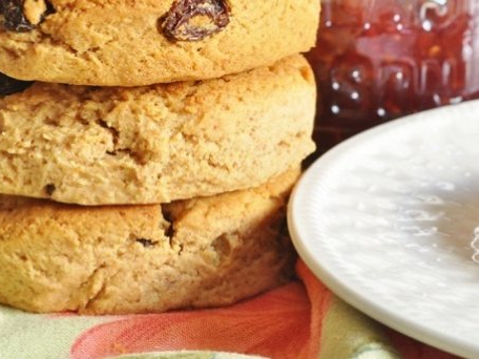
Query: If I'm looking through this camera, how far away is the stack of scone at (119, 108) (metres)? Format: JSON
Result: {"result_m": 0.298}
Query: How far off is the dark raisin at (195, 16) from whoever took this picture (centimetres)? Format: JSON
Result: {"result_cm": 29.4}
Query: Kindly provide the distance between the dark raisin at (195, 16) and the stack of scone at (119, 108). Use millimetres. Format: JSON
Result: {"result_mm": 20}
